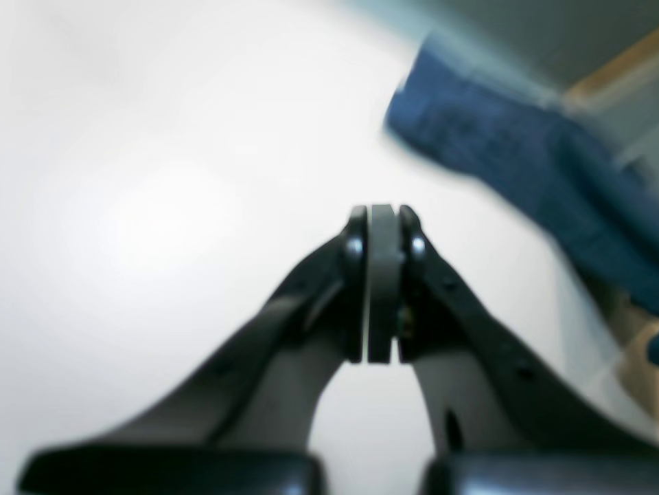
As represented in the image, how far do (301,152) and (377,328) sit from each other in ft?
0.903

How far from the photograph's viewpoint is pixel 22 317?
232 millimetres

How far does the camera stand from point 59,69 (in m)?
0.295

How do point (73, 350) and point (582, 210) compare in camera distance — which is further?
point (582, 210)

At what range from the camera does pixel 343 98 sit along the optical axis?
39.5cm

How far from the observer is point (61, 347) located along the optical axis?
233mm

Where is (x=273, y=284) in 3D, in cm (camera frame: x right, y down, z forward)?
(-4.2, 2.8, 29.5)

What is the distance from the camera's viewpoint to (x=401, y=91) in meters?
0.436

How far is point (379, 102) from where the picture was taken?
1.358 ft

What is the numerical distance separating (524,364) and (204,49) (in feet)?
1.237

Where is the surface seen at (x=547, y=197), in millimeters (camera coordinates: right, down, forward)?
(281, -64, 450)

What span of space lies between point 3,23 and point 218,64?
0.145 m

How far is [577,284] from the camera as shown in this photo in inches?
17.49

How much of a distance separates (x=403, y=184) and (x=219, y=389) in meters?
0.348

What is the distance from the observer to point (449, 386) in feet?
0.248

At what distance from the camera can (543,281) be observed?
421mm

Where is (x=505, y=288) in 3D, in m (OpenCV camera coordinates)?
(0.194, 0.045, 0.391)

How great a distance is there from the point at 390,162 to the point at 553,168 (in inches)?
9.16

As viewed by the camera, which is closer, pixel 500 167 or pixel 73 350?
pixel 73 350

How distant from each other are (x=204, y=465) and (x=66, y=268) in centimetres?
25.7
